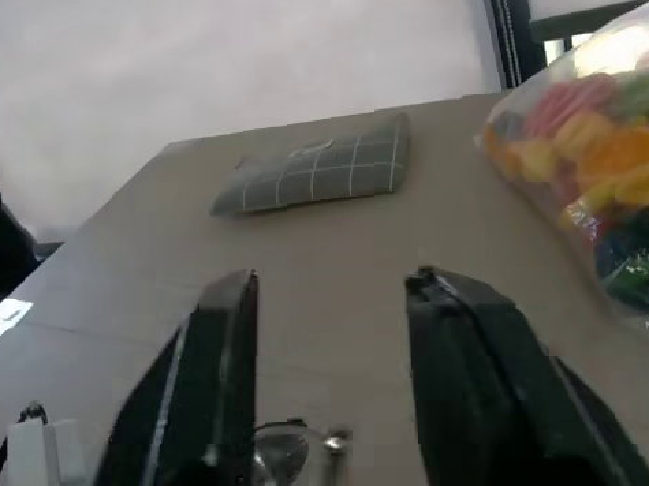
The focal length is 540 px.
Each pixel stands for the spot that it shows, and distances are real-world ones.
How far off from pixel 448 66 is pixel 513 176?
0.442m

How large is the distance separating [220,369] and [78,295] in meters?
0.614

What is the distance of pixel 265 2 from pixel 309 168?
44.4cm

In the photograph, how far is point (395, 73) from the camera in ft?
2.811

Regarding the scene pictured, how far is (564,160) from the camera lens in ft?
1.246

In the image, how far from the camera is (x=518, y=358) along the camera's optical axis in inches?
2.66

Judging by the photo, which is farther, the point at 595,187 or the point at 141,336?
the point at 141,336

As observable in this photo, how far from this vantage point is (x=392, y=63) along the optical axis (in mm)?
849

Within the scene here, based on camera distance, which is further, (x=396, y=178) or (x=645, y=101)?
(x=396, y=178)

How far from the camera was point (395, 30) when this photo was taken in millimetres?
820

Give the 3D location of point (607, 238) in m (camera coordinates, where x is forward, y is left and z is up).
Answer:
(0.326, -0.165, 0.003)

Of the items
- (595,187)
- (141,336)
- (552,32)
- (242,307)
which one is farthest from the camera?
(552,32)

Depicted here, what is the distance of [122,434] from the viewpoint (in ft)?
0.197

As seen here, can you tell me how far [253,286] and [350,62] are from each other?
0.841m

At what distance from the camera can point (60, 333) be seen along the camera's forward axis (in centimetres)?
55.7

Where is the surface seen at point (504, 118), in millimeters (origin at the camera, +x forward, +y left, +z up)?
(463, -150, 105)

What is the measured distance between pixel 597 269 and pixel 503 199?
13.7cm

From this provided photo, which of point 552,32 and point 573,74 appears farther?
point 552,32

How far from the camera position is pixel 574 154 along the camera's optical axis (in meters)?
0.375

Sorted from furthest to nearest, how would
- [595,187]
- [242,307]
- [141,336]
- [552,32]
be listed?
[552,32], [141,336], [595,187], [242,307]

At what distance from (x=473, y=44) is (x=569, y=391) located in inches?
31.95

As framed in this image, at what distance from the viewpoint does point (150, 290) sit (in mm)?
556

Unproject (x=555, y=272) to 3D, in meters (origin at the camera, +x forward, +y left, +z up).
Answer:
(0.371, -0.154, -0.020)
